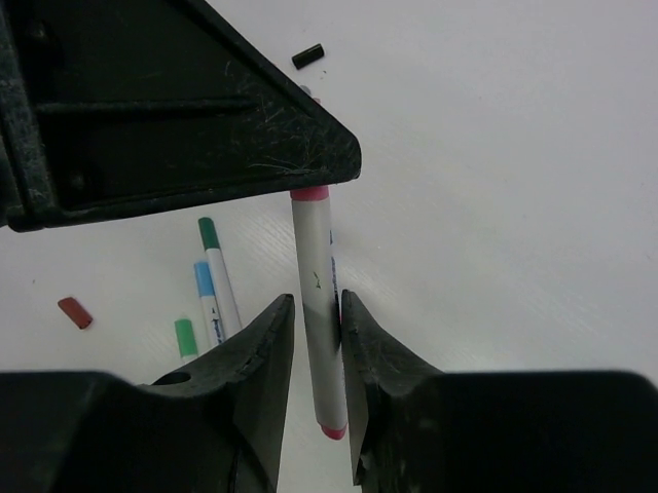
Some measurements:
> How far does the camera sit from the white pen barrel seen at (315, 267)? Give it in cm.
Its depth is about 13.4 cm.
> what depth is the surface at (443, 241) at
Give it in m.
About 0.326 m.
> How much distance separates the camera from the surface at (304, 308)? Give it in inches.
The camera is 5.6 in from the surface at (304, 308).
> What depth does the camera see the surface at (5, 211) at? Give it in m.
Its depth is about 0.082 m.
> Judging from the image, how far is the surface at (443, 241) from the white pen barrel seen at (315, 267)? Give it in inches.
Estimated: 8.5 in.
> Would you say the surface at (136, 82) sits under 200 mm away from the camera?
Yes.
